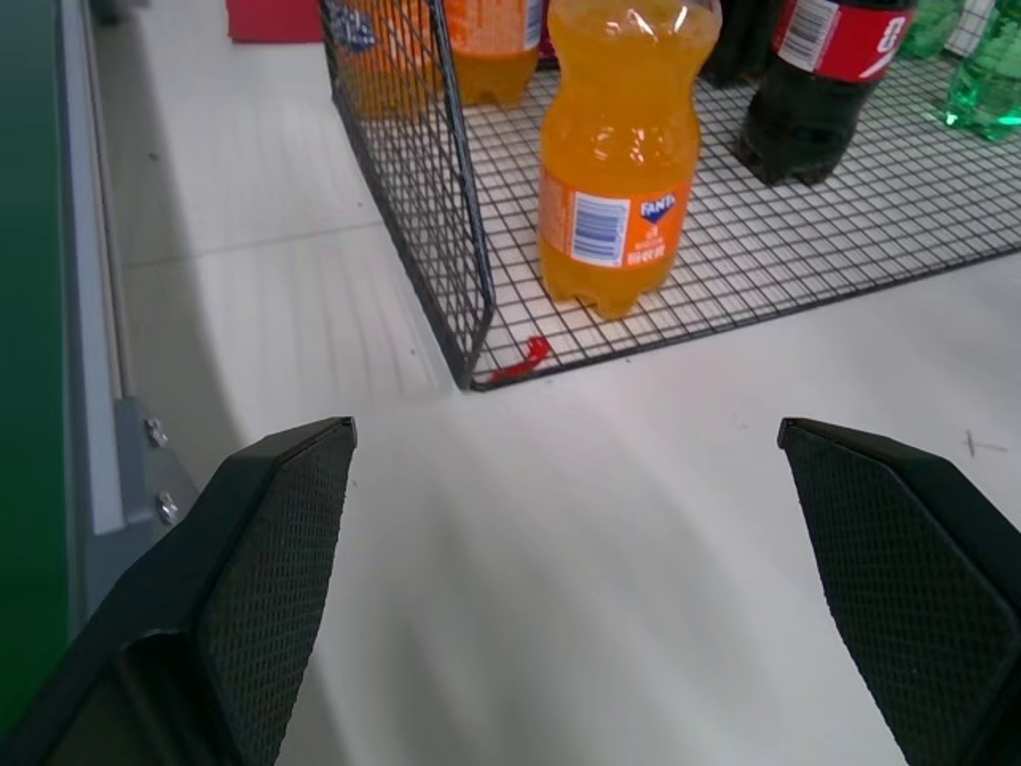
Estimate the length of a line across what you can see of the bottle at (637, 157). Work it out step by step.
Actual size ≈ 5.9 cm
Edges: (542, 151), (696, 162)
Size in the image = √((696 − 542)² + (162 − 151)²) = 154 px
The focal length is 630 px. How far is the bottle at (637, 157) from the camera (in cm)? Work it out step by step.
Distance = focal length × actual size ÷ size in the image = 630 × 5.9 ÷ 154 = 24.1 cm
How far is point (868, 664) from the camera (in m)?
0.079
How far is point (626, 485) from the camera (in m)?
0.228
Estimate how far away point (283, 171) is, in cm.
34.4
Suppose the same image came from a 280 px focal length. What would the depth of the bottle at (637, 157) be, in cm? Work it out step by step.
Distance = focal length × actual size ÷ size in the image = 280 × 5.9 ÷ 154 = 10.7 cm
